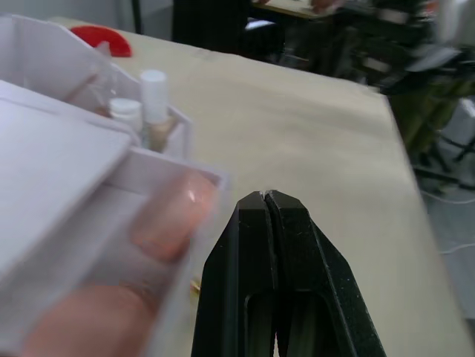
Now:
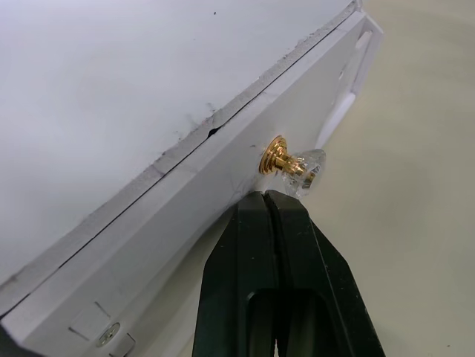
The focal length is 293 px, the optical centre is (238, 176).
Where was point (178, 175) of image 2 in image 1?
out of view
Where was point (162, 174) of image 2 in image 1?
out of view
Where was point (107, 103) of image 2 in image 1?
out of view
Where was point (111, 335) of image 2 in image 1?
out of view
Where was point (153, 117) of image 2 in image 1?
out of view
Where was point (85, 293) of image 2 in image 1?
out of view
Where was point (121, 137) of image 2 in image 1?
out of view
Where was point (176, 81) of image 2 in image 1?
out of view
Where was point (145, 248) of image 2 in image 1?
out of view
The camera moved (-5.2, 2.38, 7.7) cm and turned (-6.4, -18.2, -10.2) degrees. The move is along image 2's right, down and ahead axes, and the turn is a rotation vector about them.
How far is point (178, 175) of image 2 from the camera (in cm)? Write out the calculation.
In image 1: out of view, so can't triangulate
Depth ≈ 6.4 cm
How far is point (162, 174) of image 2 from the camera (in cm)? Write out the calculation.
In image 1: out of view, so can't triangulate
Depth ≈ 6.3 cm
